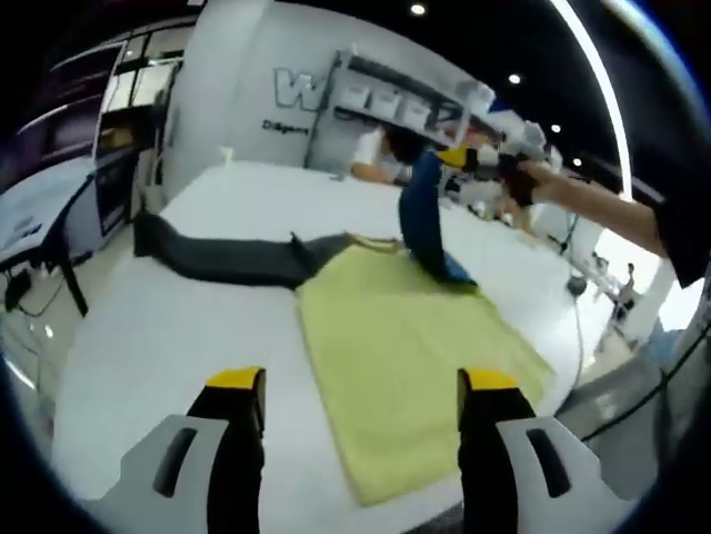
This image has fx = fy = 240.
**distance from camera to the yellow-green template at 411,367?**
About 9.6 inches.

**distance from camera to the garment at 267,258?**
About 13.1 inches.

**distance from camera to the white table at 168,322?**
About 7.4 inches.

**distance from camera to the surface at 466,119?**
About 86.3 inches.

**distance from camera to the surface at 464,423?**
About 2.7 inches.

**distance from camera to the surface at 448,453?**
About 6.2 inches.

